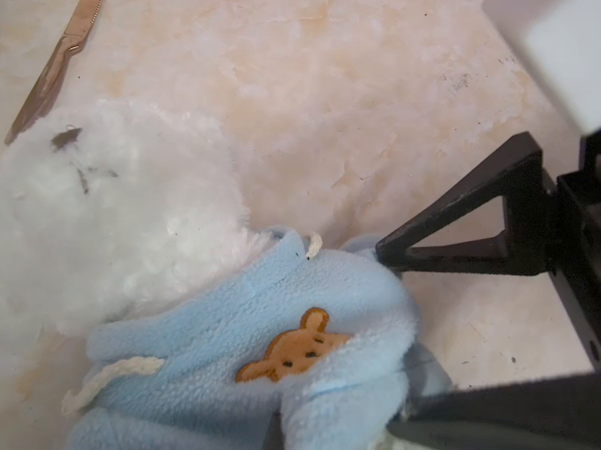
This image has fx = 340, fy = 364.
depth order pixel (59, 343) vs pixel (215, 172) - farther: pixel (59, 343)
depth order pixel (176, 261) vs pixel (270, 171) - farther: pixel (270, 171)
depth order pixel (489, 162) vs pixel (479, 126) - farther: pixel (479, 126)
pixel (528, 412) distance to camera: 87 mm
